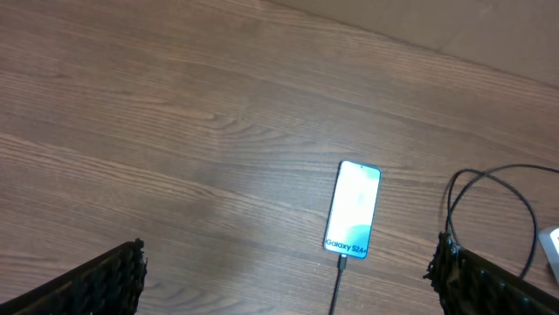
Is the phone seen at (358,183) less than 70 cm from the gripper's fingertips?
a) Yes
b) No
a)
